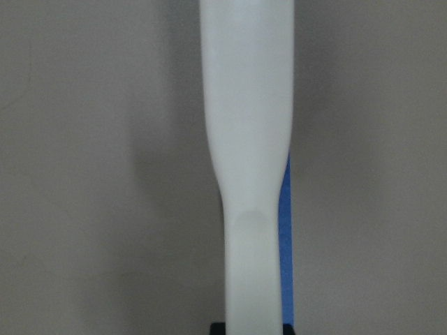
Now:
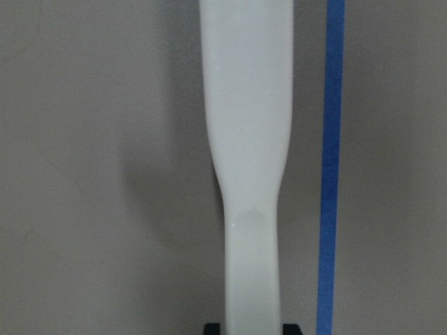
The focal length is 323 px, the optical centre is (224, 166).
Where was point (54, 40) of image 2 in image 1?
[43, 90]
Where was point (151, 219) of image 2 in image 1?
[132, 239]
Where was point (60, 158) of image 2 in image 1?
[51, 189]
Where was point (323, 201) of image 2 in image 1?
[279, 218]
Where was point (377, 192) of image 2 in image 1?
[325, 209]
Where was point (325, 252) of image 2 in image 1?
[284, 262]
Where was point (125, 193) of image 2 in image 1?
[108, 217]
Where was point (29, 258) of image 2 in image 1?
[28, 277]
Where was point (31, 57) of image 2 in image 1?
[24, 105]
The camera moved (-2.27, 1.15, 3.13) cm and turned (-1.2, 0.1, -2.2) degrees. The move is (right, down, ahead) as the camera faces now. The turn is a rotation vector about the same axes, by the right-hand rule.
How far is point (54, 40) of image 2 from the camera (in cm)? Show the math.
In image 1: (43, 90)
Lens distortion: small
Corrected for the turn = (43, 90) rotated by (1.2, -0.1, 2.2) degrees = (44, 76)
Shift in y = 76 - 40 = 36 px
Pixels from centre = 76 - 166 = -90 px
Depth = (focal length * move down - pixels from centre * move ahead) / shift = (323 * 1.15 - (-90) * 3.13) / 36 = (371.45 - (-281.7)) / 36 = 653.15 / 36 = 18.1 cm
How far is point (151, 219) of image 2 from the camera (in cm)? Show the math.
In image 1: (132, 239)
Lens distortion: small
Corrected for the turn = (132, 239) rotated by (1.2, -0.1, 2.2) degrees = (129, 228)
Shift in x = 129 - 151 = -22 px
Pixels from centre = 129 - 224 = -95 px
Depth = (focal length * move right - pixels from centre * move ahead) / shift = (323 * (-2.27) - (-95) * 3.13) / (-22) = (-733.21 - (-297.35)) / (-22) = -435.86 / (-22) = 19.8 cm
